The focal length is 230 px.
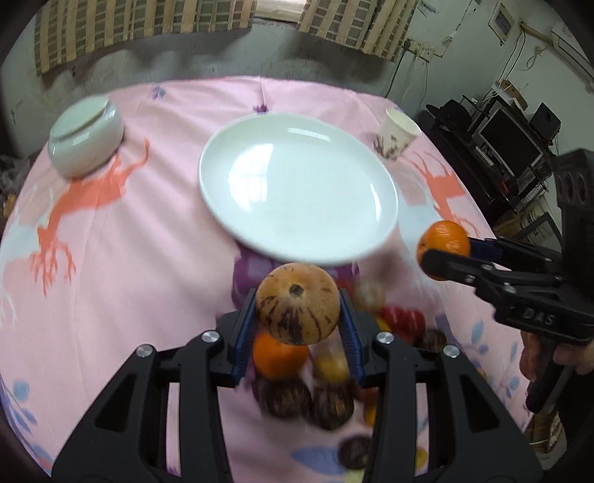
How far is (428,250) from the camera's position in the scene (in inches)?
5.60

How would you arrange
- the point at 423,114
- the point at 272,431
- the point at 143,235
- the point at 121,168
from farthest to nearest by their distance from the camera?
the point at 423,114 > the point at 121,168 > the point at 143,235 > the point at 272,431

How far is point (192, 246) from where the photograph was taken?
0.706 ft

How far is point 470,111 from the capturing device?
1.00 metres

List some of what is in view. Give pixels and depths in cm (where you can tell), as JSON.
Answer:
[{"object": "white plate", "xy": [297, 186], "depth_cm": 29.0}, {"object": "upturned pale bowl", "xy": [85, 138]}, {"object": "pink tablecloth", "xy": [130, 260], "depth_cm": 18.8}, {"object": "red fruit", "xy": [405, 320], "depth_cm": 20.8}, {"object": "paper cup", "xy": [397, 134], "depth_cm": 32.0}]

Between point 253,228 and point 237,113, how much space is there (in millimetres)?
235

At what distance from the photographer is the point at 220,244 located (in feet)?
0.74

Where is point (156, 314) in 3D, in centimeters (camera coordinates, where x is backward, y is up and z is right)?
(-17.2, -7.2, -12.9)

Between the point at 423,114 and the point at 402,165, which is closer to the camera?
the point at 402,165

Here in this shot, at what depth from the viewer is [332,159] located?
33.5 cm

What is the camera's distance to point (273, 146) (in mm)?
317

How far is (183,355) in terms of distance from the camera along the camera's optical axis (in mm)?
65

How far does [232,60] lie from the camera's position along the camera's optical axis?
2.281 ft

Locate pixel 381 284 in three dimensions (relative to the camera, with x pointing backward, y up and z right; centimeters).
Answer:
(-25.0, -5.5, 9.9)

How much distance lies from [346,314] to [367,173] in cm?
27.5

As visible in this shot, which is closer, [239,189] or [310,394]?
[310,394]

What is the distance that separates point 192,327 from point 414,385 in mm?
183

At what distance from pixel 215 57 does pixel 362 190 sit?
2.755 feet
